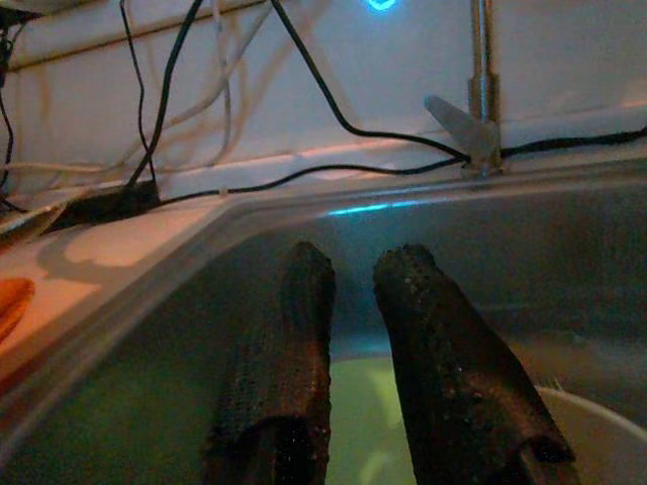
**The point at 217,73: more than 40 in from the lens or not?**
No

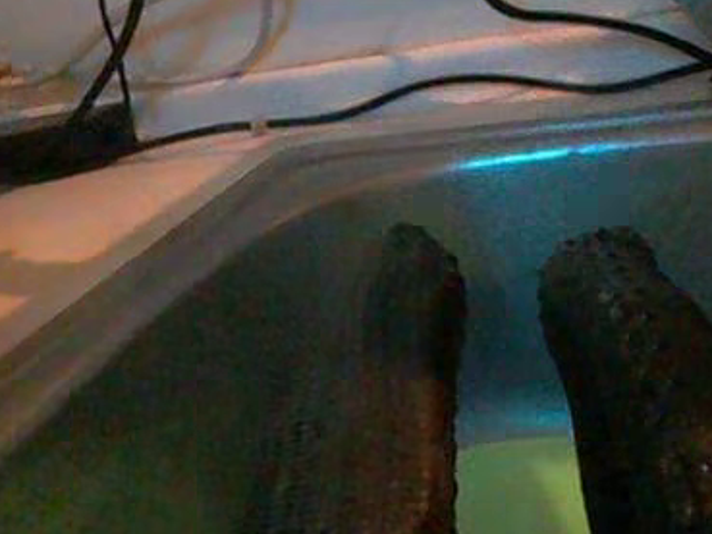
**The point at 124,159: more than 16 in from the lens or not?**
Yes

